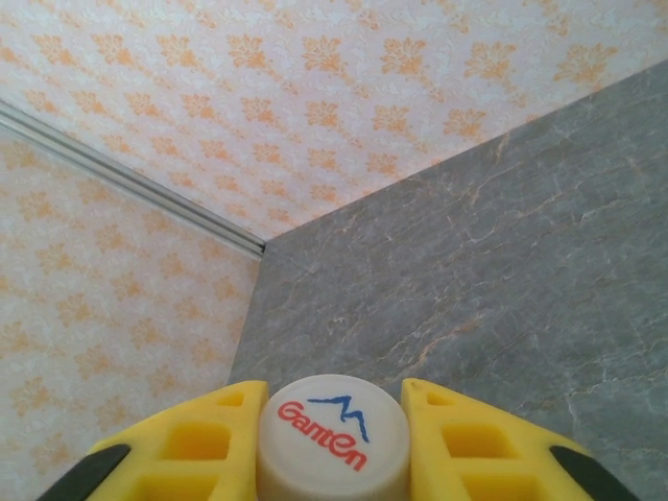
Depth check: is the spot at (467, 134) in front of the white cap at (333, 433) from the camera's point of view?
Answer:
no
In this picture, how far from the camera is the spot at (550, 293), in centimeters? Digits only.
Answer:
38.1
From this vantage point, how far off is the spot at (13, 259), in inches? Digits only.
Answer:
25.6
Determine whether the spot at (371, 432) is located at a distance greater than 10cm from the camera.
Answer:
no
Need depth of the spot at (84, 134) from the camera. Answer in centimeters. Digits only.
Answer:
70.9
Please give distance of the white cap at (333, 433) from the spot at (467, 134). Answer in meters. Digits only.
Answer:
0.529
